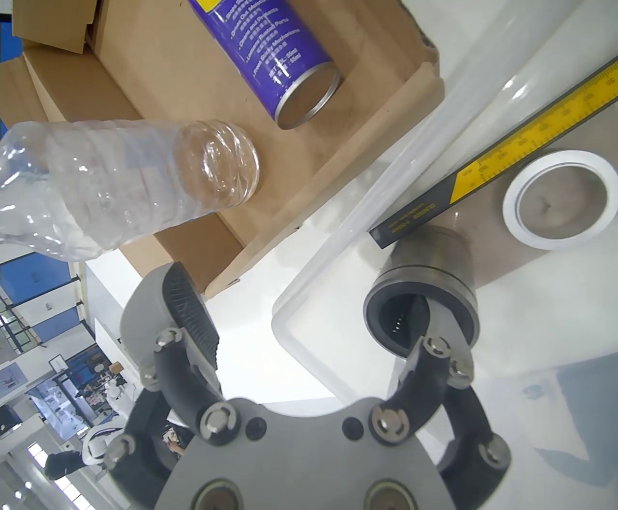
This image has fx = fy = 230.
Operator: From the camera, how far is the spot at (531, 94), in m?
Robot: 0.100 m.
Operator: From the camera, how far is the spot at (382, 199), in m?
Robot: 0.067 m.
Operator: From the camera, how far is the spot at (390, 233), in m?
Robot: 0.159 m.
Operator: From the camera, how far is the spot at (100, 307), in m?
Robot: 4.025 m.
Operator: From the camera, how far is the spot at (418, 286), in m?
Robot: 0.102 m.
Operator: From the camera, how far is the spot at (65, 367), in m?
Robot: 4.268 m.
